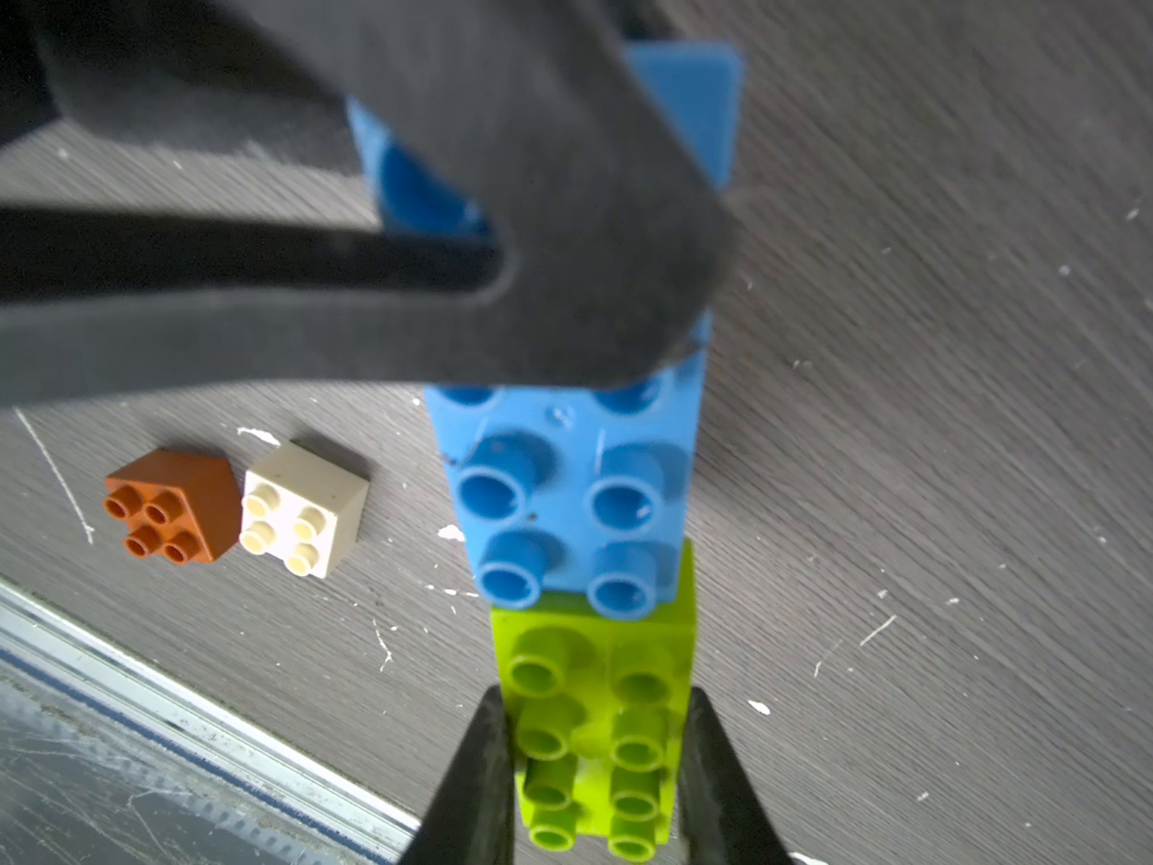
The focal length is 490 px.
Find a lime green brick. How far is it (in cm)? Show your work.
Position in the image: (596, 677)
Opposite edges: (510, 721), (688, 698)
Apparent span = √((688 - 510)² + (721 - 698)²) = 179 px
Physical span ≈ 2.9 cm
Distance = focal length × physical span / apparent span = 490 × 2.9 / 179 = 7.9 cm
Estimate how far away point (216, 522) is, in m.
0.177
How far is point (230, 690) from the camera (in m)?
0.252
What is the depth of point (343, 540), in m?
0.173
